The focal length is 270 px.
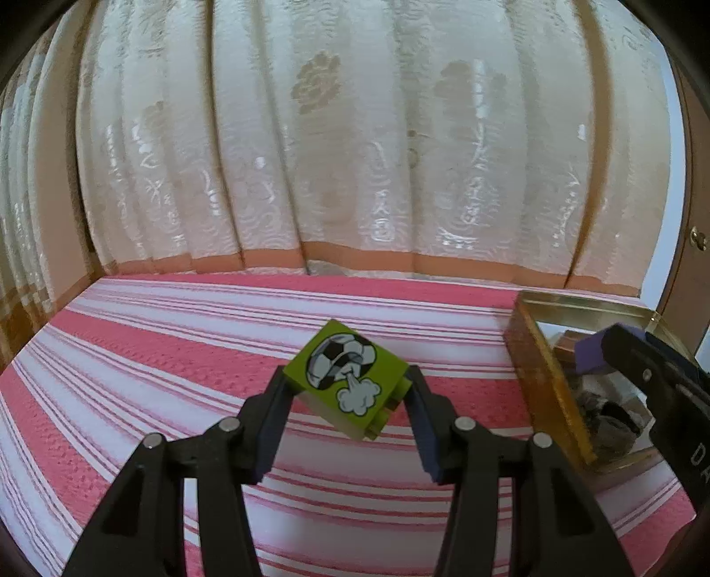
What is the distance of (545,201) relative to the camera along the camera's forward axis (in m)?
0.288

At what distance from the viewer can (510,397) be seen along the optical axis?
0.190 m

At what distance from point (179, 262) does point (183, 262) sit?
0.033ft

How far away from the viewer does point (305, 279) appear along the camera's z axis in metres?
0.369

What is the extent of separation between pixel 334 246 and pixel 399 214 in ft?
0.336

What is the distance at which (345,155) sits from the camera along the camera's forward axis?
29.2cm

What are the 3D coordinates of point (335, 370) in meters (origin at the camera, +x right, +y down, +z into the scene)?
(-0.004, 0.025, 0.098)

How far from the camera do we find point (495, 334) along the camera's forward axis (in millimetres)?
262

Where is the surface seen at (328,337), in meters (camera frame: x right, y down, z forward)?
(-0.007, 0.014, 0.108)

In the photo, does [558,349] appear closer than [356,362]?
No

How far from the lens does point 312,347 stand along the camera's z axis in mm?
105

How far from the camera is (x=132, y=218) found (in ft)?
1.134

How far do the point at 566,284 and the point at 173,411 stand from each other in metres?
0.550

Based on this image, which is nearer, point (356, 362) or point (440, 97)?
point (356, 362)

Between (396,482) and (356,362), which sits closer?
(356,362)

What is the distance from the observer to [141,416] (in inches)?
6.53

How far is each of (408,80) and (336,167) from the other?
0.498 ft

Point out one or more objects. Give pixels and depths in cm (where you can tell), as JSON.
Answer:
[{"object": "blue block", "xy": [593, 353]}, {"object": "tin", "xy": [545, 390], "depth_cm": 15.4}, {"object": "green brick", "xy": [345, 377], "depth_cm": 9.7}]
